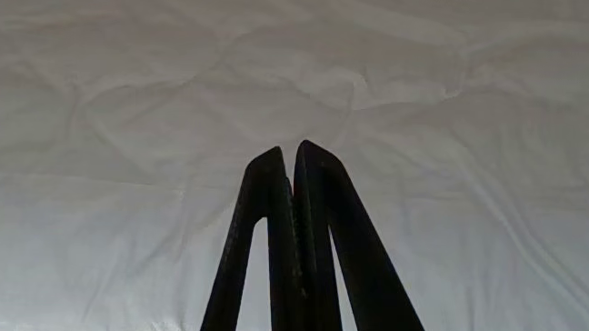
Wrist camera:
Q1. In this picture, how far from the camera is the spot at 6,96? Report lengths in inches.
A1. The camera is 25.5 in from the spot at 6,96.

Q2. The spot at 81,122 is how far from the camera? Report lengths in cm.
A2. 62.0 cm from the camera.

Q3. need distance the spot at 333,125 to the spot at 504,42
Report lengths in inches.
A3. Best guess: 10.9 in.

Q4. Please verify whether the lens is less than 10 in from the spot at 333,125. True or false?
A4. False

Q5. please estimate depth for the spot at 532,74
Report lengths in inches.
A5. I'd say 28.1 in.

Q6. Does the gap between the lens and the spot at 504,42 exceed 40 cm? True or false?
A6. True

